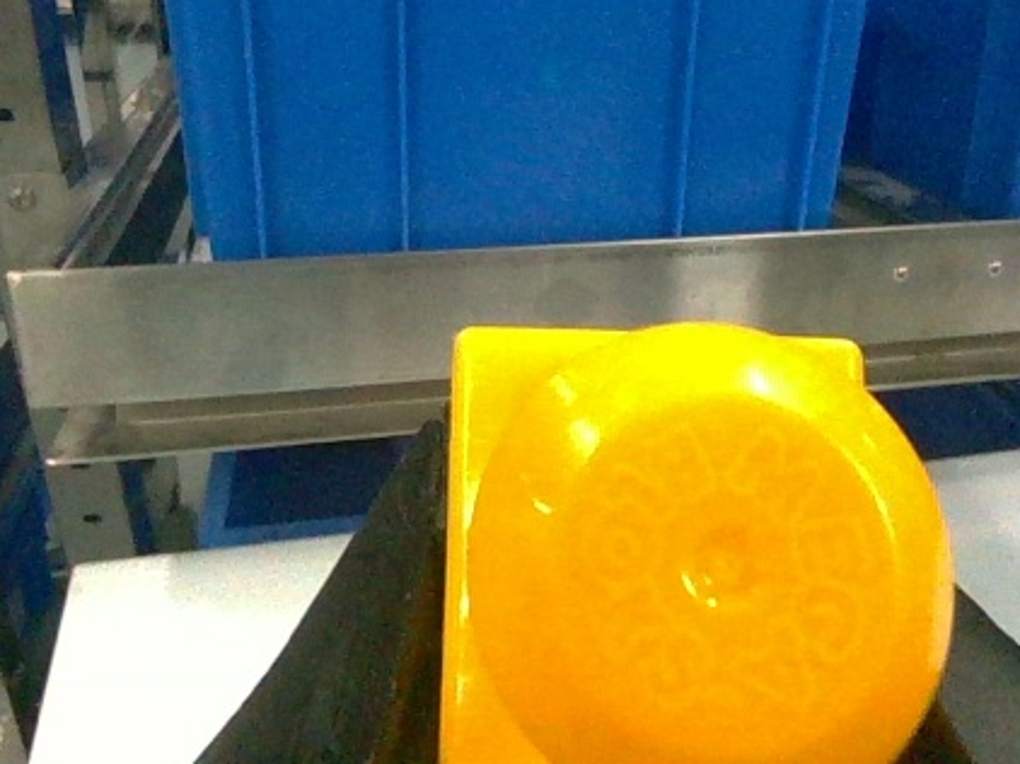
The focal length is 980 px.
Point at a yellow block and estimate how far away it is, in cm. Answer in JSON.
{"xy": [687, 569], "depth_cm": 6.2}
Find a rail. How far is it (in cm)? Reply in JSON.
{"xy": [518, 305], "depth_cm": 47.1}
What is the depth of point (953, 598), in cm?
7.0
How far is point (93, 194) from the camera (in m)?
0.541
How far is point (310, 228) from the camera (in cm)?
44.2
